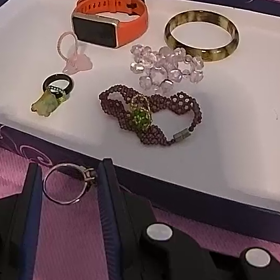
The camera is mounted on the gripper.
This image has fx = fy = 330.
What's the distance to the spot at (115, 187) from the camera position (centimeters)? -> 10.4 cm
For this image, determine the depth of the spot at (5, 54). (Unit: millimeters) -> 258 mm
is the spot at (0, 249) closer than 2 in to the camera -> Nope
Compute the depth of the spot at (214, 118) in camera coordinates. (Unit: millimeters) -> 206 mm
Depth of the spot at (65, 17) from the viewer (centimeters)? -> 28.7 cm
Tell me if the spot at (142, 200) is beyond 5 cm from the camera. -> Yep
